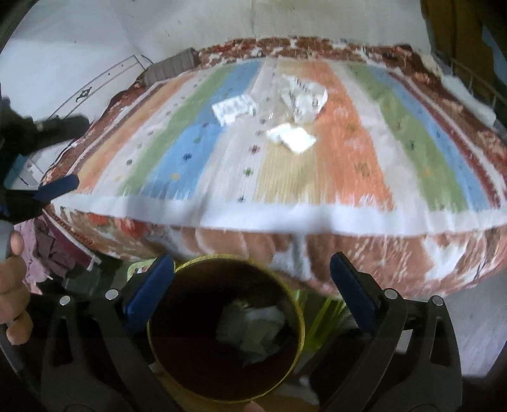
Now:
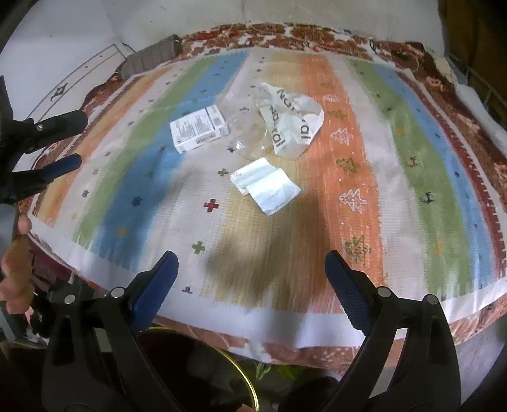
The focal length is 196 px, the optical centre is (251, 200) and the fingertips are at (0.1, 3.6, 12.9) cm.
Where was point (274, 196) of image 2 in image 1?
[299, 141]
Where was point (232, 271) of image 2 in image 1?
[275, 183]
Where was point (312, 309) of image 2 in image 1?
[338, 199]
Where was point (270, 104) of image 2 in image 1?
[289, 90]
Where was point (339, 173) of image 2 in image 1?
[342, 130]
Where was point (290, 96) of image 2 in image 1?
[303, 82]
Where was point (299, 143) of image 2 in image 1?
[312, 112]
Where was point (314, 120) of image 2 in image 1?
[321, 98]
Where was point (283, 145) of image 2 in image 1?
[300, 115]
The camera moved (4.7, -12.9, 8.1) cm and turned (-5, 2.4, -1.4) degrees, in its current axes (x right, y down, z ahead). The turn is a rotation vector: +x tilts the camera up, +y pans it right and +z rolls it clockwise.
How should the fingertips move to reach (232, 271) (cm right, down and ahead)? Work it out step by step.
In image 1: (275, 183)
Lens distortion: small
Without the rotation = (275, 183) rotated by (5, -2.4, 1.4) degrees = (268, 166)
Disparity in y = 166 − 271 = -105 px
Pixels from centre = 166 − 200 = -34 px
Depth = (focal length × move down − pixels from centre × move ahead) ÷ disparity = (196 × (-12.9) − (-34) × 8.1) ÷ (-105) = (-2528.4 − (-275.4)) ÷ (-105) = -2253 ÷ (-105) = 21.5 cm
Right of the camera ≈ -2.3 cm
Down from the camera ≈ 8.2 cm
Offset = (right, down, depth) − fingertips = (-2.3, 8.2, 21.5) − (0.1, 3.6, 12.9) = (-2.4, 4.6, 8.6) cm
Between the fingers? no
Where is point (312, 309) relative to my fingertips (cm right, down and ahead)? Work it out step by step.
In image 1: (338, 199)
Lens distortion: too large to triangulate
Depth ≈ 17.3 cm
Right of the camera ≈ 6.3 cm
Down from the camera ≈ 11.3 cm
Offset = (right, down, depth) − fingertips = (6.3, 11.3, 17.3) − (0.1, 3.6, 12.9) = (6.2, 7.7, 4.4) cm
Between the fingers? no
